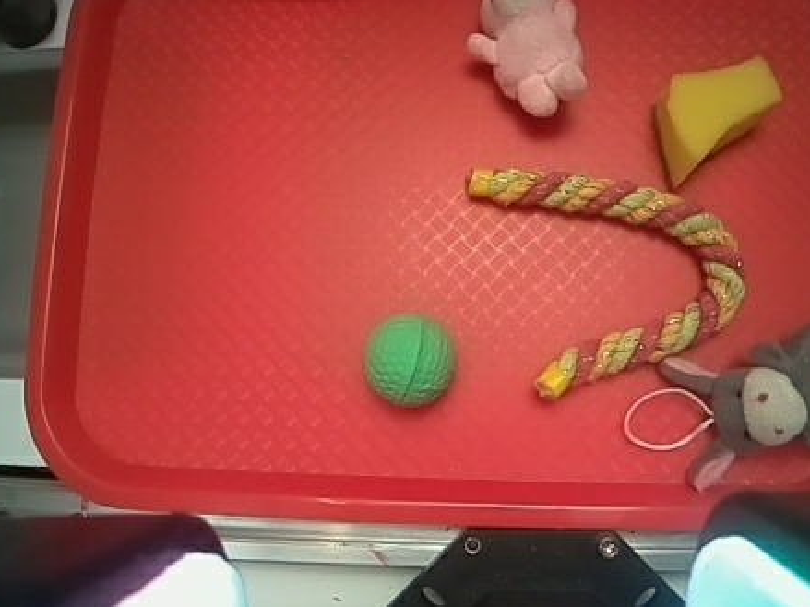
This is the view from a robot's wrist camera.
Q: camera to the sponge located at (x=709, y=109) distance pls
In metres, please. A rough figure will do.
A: 0.27 metres
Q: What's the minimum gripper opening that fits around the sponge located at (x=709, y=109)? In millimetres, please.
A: 40 millimetres
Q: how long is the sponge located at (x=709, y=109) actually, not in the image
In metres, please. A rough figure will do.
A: 0.06 metres
